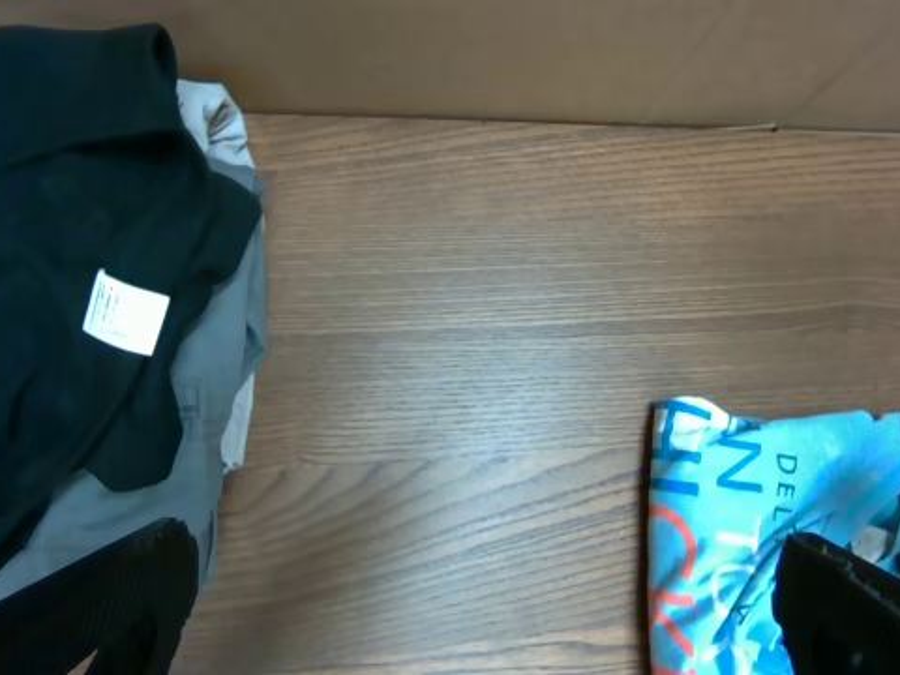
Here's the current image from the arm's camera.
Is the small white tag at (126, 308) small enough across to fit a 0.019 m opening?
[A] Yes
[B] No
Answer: [B]
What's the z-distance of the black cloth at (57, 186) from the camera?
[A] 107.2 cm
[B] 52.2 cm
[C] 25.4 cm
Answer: [C]
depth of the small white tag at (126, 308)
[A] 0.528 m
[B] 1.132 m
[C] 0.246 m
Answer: [C]
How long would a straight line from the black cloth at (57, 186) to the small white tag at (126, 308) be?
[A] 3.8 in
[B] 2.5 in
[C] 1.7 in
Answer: [B]
